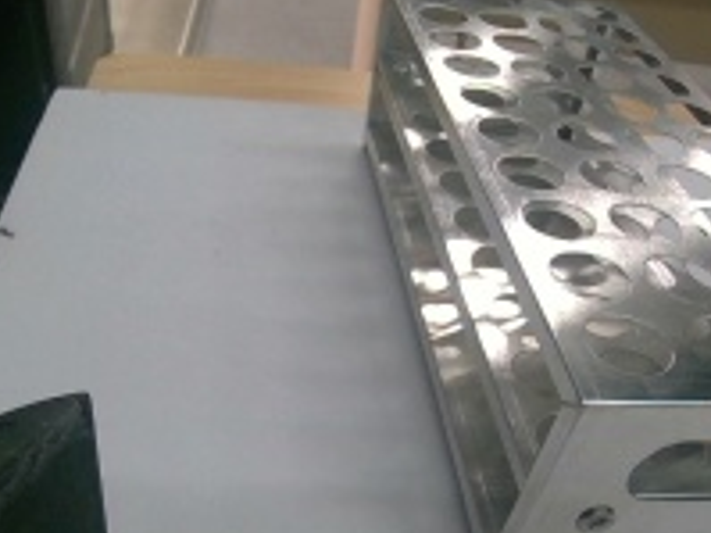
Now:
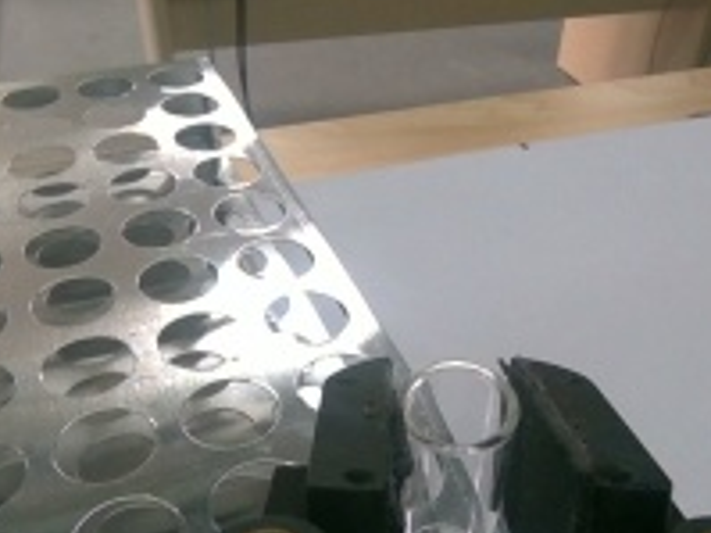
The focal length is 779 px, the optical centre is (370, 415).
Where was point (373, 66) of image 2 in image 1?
hidden
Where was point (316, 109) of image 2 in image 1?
hidden
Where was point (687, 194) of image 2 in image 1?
out of view
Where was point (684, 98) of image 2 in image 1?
out of view
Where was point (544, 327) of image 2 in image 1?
out of view
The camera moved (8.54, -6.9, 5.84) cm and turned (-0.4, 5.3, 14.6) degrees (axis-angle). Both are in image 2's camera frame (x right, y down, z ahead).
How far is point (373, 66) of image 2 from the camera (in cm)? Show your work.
In image 1: hidden, so can't triangulate
Depth ~ 218.2 cm
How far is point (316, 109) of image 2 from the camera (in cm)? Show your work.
In image 1: hidden, so can't triangulate
Depth ~ 197.5 cm
